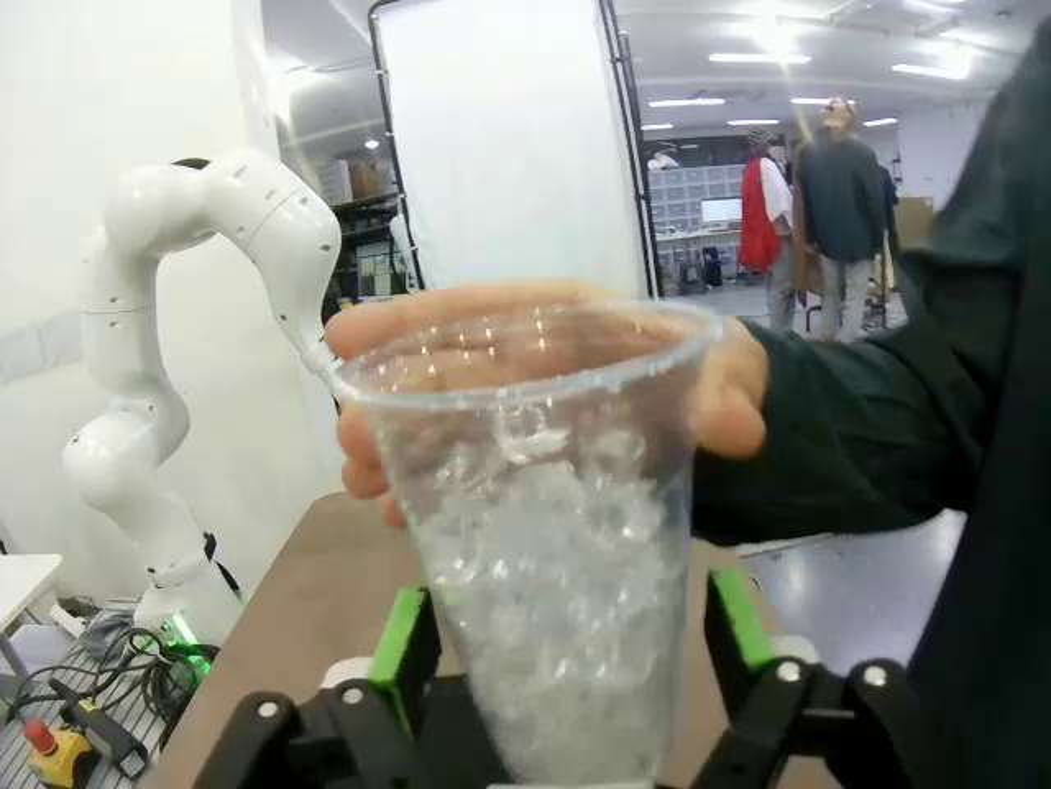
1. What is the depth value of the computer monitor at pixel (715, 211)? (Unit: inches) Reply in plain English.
Around 241.4 inches.
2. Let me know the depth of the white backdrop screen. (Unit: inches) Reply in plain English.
That's 79.4 inches.
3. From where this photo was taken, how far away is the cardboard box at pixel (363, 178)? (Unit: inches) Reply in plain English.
227.6 inches or so.
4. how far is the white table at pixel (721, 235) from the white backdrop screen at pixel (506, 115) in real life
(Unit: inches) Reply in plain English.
That's roughly 193.4 inches.
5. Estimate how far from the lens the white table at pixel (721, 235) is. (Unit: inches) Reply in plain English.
I'd estimate 246.2 inches.
